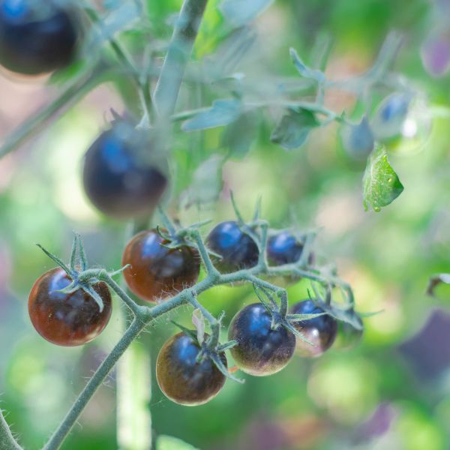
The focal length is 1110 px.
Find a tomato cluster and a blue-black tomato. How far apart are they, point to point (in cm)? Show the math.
Tomato cluster: at (177, 273), depth ≈ 34.4 cm
Blue-black tomato: at (124, 172), depth ≈ 36.3 cm
Offset in the image plane ≈ 3.7 cm
Depth offset = 36.3 − 34.4 = 1.9 cm
Straight-line distance = √(offset in the image plane² + depth offset²) = √(3.7² + 1.9²) = 4.2 cm
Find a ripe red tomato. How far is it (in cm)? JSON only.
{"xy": [67, 310], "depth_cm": 32.0}
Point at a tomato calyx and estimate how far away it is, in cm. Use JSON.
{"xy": [80, 271], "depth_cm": 31.7}
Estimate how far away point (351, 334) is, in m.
0.370
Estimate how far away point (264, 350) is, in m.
0.319
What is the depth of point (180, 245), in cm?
34.6
